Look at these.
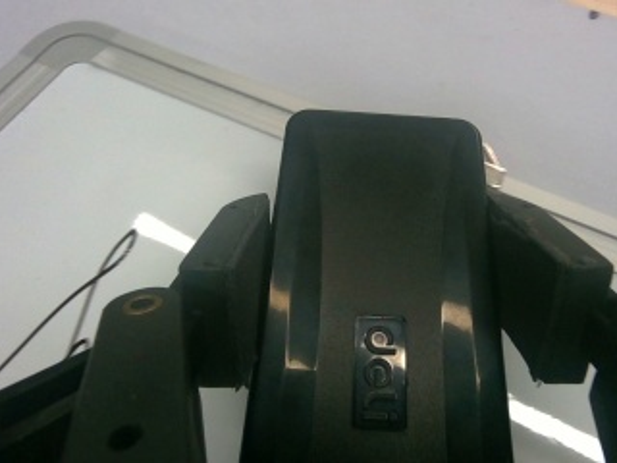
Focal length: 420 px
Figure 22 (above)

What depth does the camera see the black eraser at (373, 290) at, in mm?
About 77 millimeters
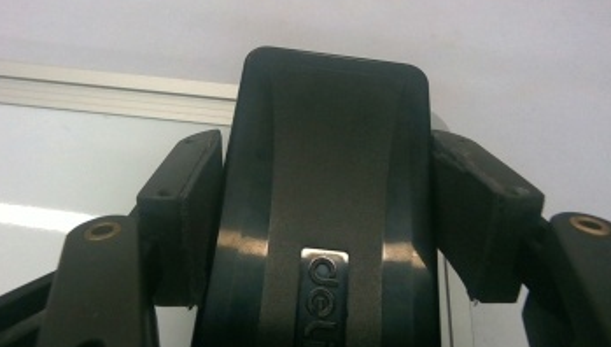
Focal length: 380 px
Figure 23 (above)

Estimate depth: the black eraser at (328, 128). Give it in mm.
About 84 millimeters
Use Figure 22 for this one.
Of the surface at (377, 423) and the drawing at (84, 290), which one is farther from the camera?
The drawing at (84, 290)
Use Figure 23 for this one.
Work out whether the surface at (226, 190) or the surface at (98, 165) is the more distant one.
The surface at (98, 165)
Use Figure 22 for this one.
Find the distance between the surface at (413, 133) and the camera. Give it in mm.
About 90 millimeters
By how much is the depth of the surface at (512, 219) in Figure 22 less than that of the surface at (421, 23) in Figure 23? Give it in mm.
102 millimeters
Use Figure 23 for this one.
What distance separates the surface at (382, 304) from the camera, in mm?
About 72 millimeters
